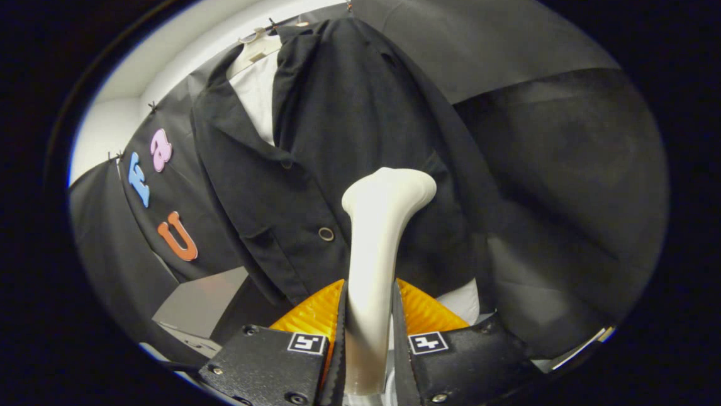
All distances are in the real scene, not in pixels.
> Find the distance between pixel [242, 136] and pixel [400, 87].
23.6 cm
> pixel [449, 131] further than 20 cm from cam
yes
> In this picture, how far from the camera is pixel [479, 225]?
28.6 cm
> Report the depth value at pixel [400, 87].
23.3 cm
